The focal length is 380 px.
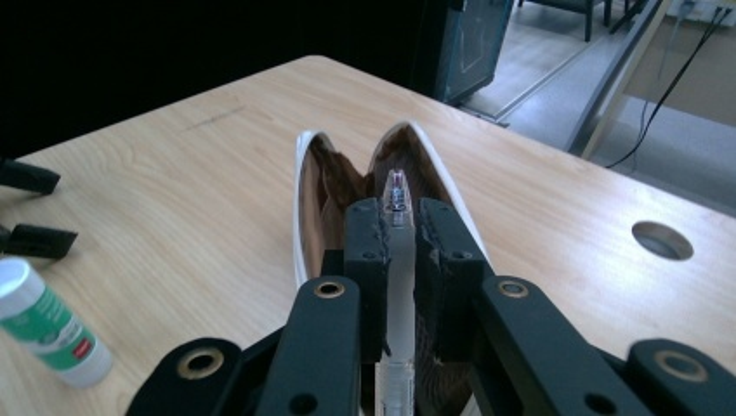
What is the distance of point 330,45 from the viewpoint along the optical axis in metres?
1.218

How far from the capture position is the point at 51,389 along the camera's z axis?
231 mm

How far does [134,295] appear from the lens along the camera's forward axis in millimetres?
281

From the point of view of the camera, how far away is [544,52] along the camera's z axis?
2.509m

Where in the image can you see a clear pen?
(398, 252)

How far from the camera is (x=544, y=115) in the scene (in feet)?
6.163

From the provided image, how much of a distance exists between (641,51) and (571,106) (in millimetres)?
723

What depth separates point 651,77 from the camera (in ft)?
4.143

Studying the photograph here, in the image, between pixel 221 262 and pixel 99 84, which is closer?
pixel 221 262

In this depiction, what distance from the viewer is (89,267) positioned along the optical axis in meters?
0.299

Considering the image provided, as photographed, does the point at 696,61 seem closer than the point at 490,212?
No

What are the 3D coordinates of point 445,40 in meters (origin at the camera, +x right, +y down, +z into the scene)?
(0.292, -0.626, 1.408)

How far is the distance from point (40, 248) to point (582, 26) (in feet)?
11.958

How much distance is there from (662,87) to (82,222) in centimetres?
159.9

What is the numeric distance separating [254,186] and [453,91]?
5.000ft

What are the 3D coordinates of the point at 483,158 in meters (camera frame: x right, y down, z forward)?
(0.133, -0.056, 0.433)

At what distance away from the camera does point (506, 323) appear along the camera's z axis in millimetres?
61

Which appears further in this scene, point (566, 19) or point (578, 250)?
point (566, 19)
